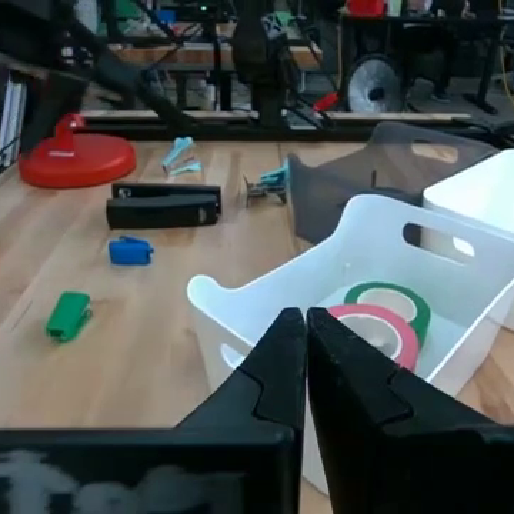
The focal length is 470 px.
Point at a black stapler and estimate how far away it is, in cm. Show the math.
Location: (147, 206)
Opposite edges: (106, 206), (220, 206)
Span in pixels = 220 − 106 = 114 px
True span ≈ 11.6 cm
Distance from the camera = focal length × true span ÷ span in pixels = 470 × 11.6 ÷ 114 = 47.8 cm
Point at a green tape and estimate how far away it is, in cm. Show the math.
Location: (373, 291)
Opposite edges: (359, 284), (428, 327)
Span in pixels = √((428 − 359)² + (327 − 284)²) = 81 px
True span ≈ 6.2 cm
Distance from the camera = focal length × true span ÷ span in pixels = 470 × 6.2 ÷ 81 = 36.0 cm
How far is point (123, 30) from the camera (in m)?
1.672
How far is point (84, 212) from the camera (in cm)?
51.5
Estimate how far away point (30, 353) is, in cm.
32.5
